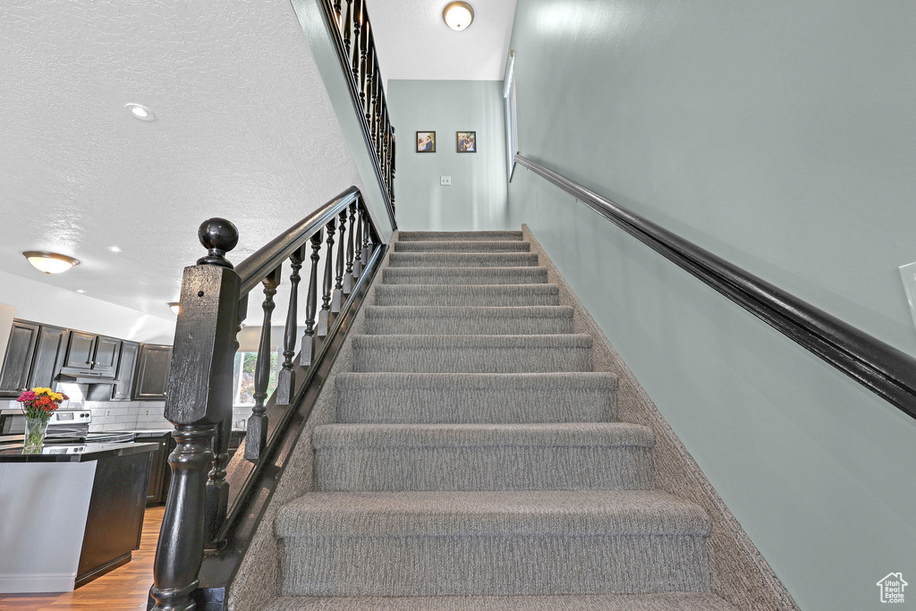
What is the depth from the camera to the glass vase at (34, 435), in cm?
311.3
